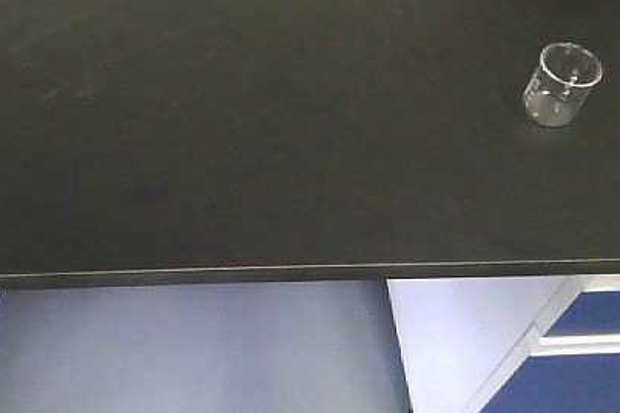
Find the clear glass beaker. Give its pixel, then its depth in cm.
(554, 94), 66.0 cm
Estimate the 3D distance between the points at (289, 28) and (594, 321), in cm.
40.5
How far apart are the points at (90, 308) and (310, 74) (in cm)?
83.9
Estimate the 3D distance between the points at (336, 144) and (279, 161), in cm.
5.0
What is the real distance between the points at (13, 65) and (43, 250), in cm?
19.9
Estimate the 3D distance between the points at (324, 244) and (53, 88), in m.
0.276
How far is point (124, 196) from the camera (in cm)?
60.6
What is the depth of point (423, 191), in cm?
60.8
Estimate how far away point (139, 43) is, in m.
0.716
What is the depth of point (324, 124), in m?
0.648
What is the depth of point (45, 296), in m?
1.367
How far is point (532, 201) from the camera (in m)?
0.607
